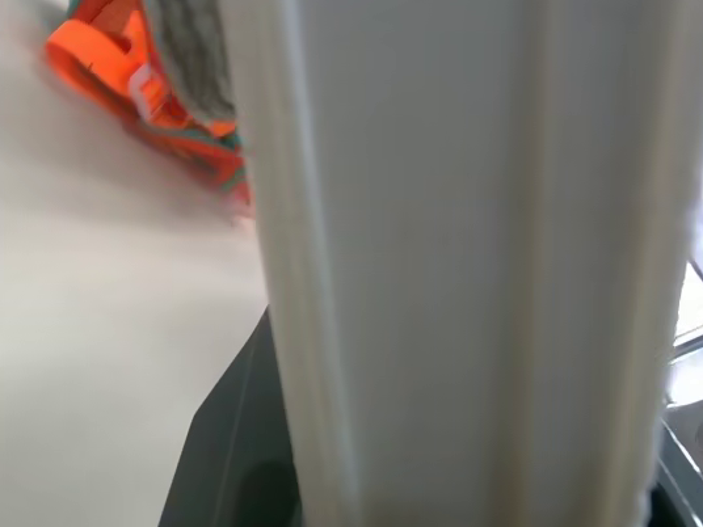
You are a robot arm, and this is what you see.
Distance of pixel (613,169) relative to pixel (683,72)? Use inches. Just the number. 0.4
What's the camera depth reading for pixel (666,16)? Use inches. Just the number. 1.8
distance from camera to pixel (621,126)? Use inches. Just the number. 1.9
Please tell me the depth of pixel (278,404) as seen from the camera. Use inches. Just the number. 2.5
Estimate the distance between the camera and pixel (647,42). Use inches. Just the number. 1.8
Tell me how far into the scene pixel (690,489) sits, measured from the camera. Use inches. Just the number. 2.6
How far does pixel (613,169) lie from the point of view of this shot? Use inches. Just the number. 1.9
Say the depth of pixel (683,72). Use inches. Just the number. 1.8
